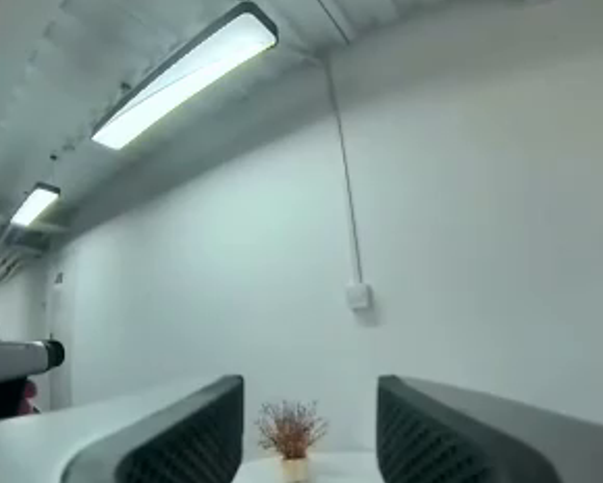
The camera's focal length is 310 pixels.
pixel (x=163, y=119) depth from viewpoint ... 1998 mm
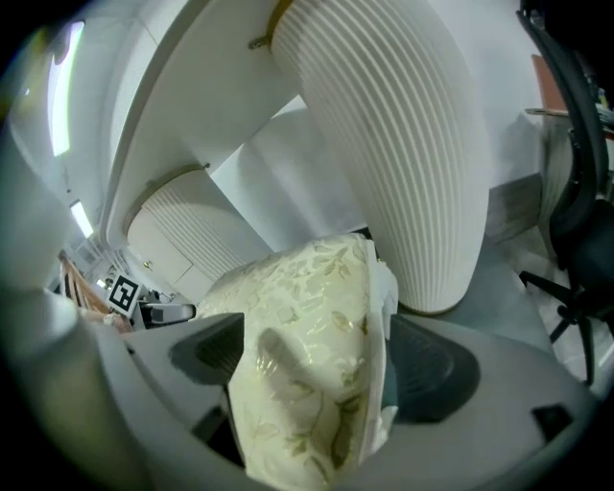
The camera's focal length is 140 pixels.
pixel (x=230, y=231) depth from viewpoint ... 447 mm
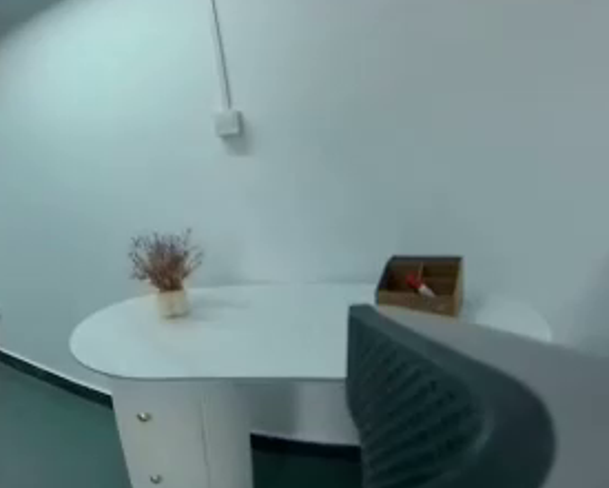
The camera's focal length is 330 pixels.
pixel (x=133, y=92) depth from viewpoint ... 1154 mm
